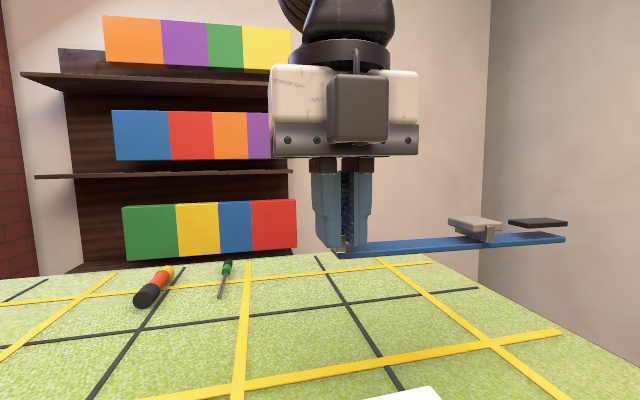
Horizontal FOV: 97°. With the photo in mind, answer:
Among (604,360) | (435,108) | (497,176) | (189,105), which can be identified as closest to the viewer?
(604,360)

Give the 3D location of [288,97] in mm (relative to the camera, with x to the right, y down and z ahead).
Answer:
(-18, -60, 167)

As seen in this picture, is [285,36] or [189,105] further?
[189,105]

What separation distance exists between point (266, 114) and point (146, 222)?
719 mm

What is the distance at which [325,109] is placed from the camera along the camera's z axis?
6.77 inches

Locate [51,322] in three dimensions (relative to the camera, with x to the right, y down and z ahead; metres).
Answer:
(-0.446, 0.204, 0.474)

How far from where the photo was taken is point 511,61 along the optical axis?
1.880m

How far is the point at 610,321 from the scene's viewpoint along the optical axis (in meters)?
1.406

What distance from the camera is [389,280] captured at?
626 mm

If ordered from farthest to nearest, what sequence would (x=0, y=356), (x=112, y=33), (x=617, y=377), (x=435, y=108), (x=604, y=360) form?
(x=435, y=108) → (x=112, y=33) → (x=0, y=356) → (x=604, y=360) → (x=617, y=377)

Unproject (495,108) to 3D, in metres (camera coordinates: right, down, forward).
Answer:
(1.244, -0.649, 2.022)

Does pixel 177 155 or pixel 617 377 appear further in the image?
pixel 177 155

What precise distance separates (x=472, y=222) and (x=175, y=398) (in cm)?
35.6

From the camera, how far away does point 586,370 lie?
1.136ft

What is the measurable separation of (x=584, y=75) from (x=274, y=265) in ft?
6.038

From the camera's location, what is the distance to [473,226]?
23.7 centimetres

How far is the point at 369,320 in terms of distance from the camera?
467 millimetres

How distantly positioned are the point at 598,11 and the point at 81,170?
2653mm

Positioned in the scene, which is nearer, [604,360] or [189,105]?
[604,360]

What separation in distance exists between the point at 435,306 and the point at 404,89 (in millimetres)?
445

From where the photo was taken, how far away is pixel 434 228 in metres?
1.870

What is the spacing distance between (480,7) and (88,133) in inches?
91.35

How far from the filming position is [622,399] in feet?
0.995
